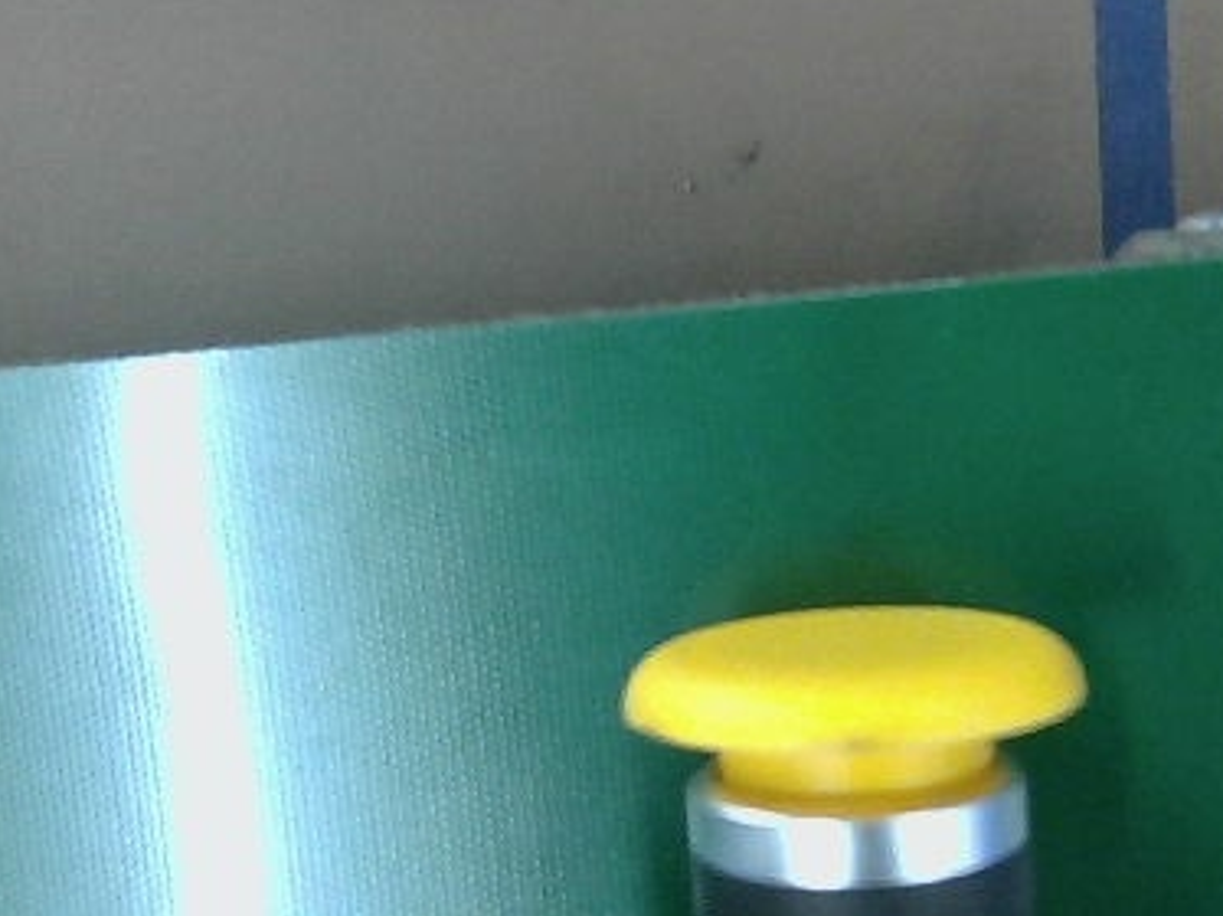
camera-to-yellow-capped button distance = 13.1 centimetres
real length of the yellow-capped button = 4.3 centimetres
